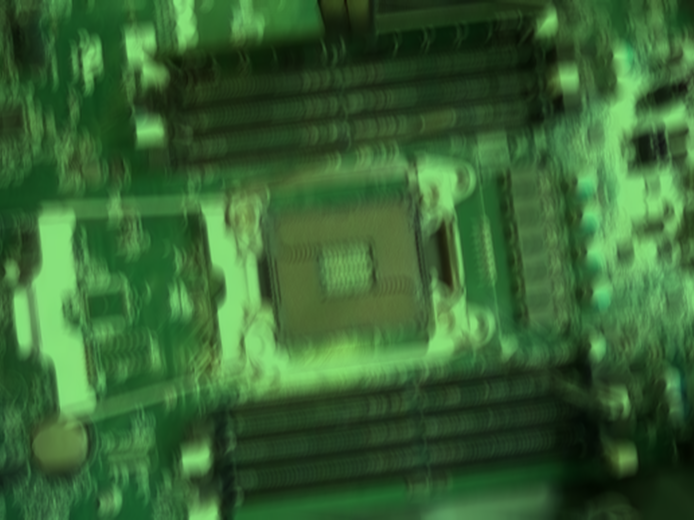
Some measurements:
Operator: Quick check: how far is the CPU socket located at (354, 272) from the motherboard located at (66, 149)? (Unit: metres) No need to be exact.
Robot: 0.12
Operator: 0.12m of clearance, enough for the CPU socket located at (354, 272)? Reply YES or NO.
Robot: YES
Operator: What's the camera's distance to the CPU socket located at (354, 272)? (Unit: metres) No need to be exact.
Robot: 0.20
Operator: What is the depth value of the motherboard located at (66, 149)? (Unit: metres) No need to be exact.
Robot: 0.20
